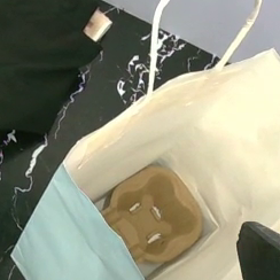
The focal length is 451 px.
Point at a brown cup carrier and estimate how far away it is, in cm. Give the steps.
Position in the image: (151, 213)
Opposite edges: (129, 179), (182, 252)
Apparent size = sqrt((182 - 129)^2 + (252 - 179)^2) = 90 px
Physical size: about 10.6 cm
Distance from the camera = focal length * physical size / apparent size = 451 * 10.6 / 90 = 53.1 cm
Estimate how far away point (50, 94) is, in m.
0.55
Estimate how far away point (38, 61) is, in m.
0.54
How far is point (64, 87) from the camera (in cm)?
56.7
